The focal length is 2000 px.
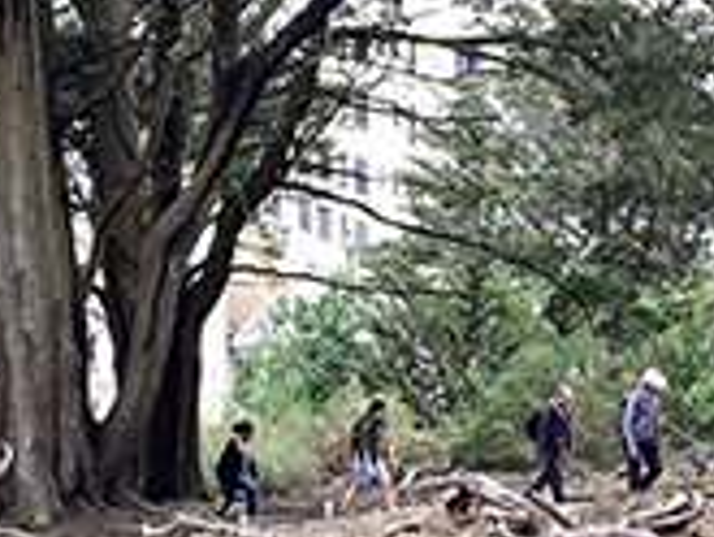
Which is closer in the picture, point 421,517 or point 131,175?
point 421,517

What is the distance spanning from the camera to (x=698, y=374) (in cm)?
3173

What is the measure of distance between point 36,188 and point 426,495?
593cm

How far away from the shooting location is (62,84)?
77.6ft

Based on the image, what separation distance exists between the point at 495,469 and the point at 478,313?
4.40 meters

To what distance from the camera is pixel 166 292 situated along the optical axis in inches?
856

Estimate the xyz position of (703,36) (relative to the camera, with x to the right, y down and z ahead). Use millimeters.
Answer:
(3571, -2396, 20371)

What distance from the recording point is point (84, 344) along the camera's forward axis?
20.8 m

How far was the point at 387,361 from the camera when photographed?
112 feet

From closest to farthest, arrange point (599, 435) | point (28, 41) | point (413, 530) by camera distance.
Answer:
1. point (413, 530)
2. point (28, 41)
3. point (599, 435)

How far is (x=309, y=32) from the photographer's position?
20.6 metres

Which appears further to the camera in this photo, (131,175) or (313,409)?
(313,409)

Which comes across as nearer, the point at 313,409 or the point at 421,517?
the point at 421,517

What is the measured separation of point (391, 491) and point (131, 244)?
12.8ft

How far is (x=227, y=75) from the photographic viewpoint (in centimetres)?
2099

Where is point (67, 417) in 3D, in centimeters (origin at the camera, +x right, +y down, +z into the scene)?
(-275, 143, 1969)

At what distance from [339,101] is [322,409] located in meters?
11.2

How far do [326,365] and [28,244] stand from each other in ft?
55.4

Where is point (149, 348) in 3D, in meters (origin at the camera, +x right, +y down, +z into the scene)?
(-2.19, 0.86, 21.79)

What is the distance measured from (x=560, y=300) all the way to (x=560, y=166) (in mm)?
3221

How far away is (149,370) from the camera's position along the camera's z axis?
21.8m

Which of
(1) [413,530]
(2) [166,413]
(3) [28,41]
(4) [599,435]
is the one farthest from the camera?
(4) [599,435]

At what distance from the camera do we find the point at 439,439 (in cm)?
3041
